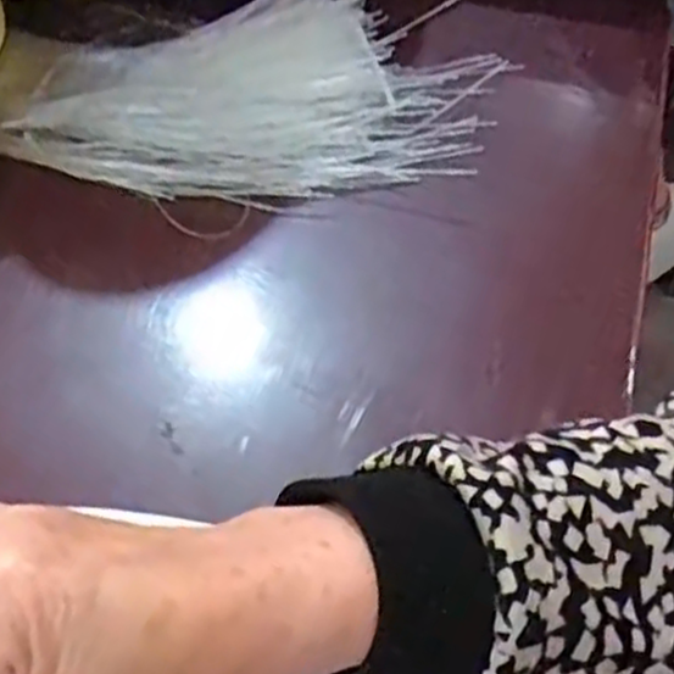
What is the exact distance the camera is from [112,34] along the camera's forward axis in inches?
21.00

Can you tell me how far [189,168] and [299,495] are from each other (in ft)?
0.781

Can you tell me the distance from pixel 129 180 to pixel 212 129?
52 mm

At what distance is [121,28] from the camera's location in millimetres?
535

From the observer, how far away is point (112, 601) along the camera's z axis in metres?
0.215

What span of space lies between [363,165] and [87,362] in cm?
17.4

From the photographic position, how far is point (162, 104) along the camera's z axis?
19.53 inches

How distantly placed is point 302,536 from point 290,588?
0.067 ft

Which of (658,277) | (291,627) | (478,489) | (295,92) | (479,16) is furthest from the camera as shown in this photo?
(658,277)

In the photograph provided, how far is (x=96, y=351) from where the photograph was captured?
0.439 m

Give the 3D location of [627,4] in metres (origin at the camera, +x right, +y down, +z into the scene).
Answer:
(0.185, -0.212, 0.603)

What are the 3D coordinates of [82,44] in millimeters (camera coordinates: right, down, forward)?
(-143, -164, 519)

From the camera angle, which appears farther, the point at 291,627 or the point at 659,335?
the point at 659,335

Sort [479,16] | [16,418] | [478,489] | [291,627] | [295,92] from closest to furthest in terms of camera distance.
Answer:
[291,627] < [478,489] < [16,418] < [295,92] < [479,16]

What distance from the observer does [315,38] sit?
0.516 m

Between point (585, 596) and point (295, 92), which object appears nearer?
point (585, 596)

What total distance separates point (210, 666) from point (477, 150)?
348 millimetres

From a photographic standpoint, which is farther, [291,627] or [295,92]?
[295,92]

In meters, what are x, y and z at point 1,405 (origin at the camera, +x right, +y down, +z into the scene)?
(-0.154, 0.031, 0.419)

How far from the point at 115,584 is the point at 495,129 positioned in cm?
36.5

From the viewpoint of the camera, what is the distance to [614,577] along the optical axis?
0.951ft

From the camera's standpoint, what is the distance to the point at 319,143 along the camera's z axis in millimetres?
490

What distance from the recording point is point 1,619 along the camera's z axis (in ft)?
0.671
